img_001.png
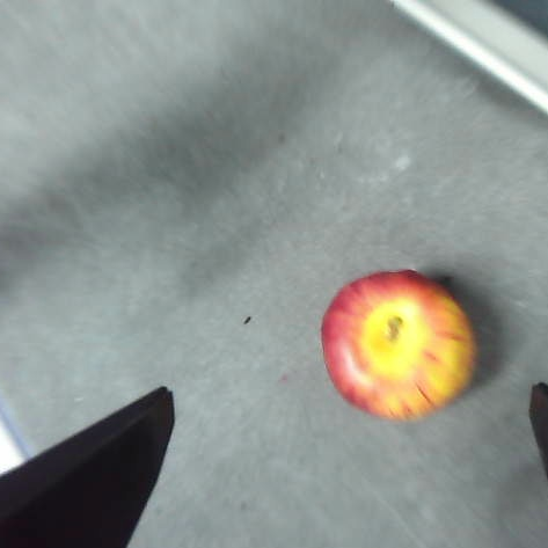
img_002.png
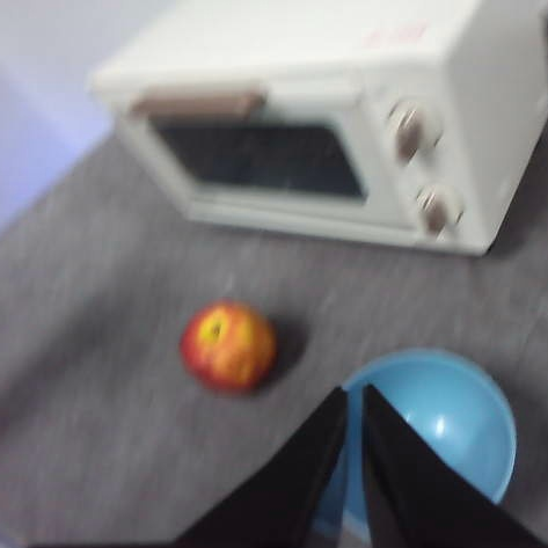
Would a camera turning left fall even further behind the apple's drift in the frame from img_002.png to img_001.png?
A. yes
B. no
A
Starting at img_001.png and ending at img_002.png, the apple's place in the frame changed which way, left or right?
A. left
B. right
A
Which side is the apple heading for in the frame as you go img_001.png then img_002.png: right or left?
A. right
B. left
B
